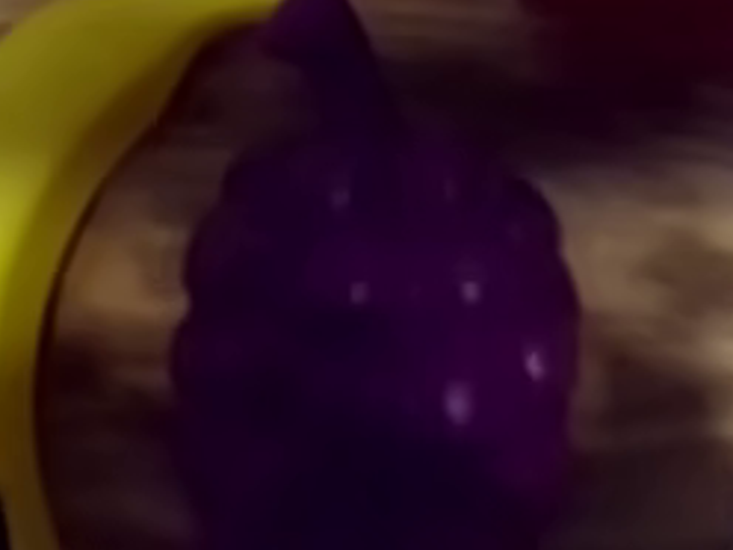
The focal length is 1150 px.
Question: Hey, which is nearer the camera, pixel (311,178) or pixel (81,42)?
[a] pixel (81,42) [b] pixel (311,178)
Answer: b

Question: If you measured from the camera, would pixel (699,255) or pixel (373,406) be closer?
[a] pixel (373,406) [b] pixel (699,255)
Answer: a

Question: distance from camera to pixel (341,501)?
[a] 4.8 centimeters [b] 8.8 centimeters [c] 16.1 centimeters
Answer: c

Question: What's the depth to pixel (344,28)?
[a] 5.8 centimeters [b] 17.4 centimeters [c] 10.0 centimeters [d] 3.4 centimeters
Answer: b

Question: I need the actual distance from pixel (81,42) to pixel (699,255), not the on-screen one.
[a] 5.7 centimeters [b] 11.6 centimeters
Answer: b

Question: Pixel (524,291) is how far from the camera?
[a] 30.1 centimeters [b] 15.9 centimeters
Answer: b

